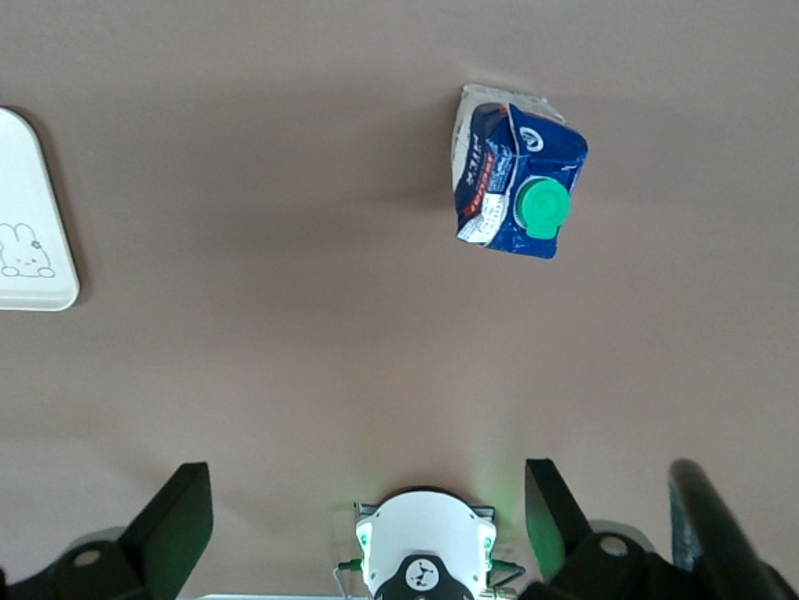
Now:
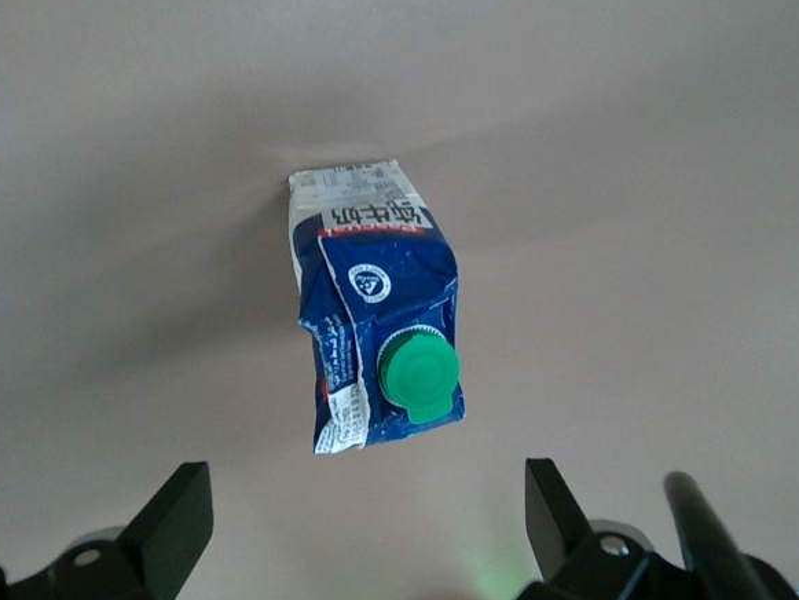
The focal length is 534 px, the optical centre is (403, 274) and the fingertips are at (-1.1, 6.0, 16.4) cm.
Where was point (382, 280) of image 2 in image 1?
[538, 141]
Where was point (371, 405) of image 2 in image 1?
[507, 214]
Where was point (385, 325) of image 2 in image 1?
[533, 164]
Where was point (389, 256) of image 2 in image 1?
[547, 130]
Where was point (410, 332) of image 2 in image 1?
[545, 179]
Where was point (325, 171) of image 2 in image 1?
[493, 89]
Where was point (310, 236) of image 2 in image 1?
[493, 108]
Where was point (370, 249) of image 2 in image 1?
[536, 122]
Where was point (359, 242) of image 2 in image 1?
[529, 117]
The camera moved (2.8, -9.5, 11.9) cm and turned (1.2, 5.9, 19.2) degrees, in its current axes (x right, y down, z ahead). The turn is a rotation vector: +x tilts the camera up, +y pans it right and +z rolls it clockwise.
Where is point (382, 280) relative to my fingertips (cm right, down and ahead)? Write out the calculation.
Same point in image 1: (538, 141)
Lens distortion: small
With the camera's turn undone = (538, 141) rotated by (-1.2, -5.9, -19.2) degrees = (433, 128)
Disparity in y = 128 − 280 = -152 px
Pixels from centre = 128 − 274 = -146 px
Depth = (focal length × move down − pixels from centre × move ahead) / disparity = (534 × (-9.5) − (-146) × 11.9) / (-152) = (-5073 − (-1737.4)) / (-152) = -3335.6 / (-152) = 21.9 cm
Right of the camera = (x − centre x) × depth / focal length = (382 − 403) × 21.9 / 534 = -0.9 cm
Down from the camera = (y − centre y) × depth / focal length = (280 − 274) × 21.9 / 534 = 0.2 cm
From the fingertips = (right, down, depth) − fingertips = (-0.9, 0.2, 21.9) − (-1.1, 6.0, 16.4) = (0.2, -5.8, 5.5) cm
Between the fingers? no
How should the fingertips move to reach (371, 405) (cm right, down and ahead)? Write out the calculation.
Same point in image 1: (507, 214)
Lens distortion: small
With the camera's turn undone = (507, 214) rotated by (-1.2, -5.9, -19.2) degrees = (429, 204)
Disparity in y = 204 − 405 = -201 px
Pixels from centre = 204 − 274 = -70 px
Depth = (focal length × move down − pixels from centre × move ahead) / disparity = (534 × (-9.5) − (-70) × 11.9) / (-201) = (-5073 − (-833)) / (-201) = -4240 / (-201) = 21.1 cm
Right of the camera = (x − centre x) × depth / focal length = (371 − 403) × 21.1 / 534 = -1.3 cm
Down from the camera = (y − centre y) × depth / focal length = (405 − 274) × 21.1 / 534 = 5.2 cm
From the fingertips = (right, down, depth) − fingertips = (-1.3, 5.2, 21.1) − (-1.1, 6.0, 16.4) = (-0.2, -0.8, 4.7) cm
Between the fingers? no
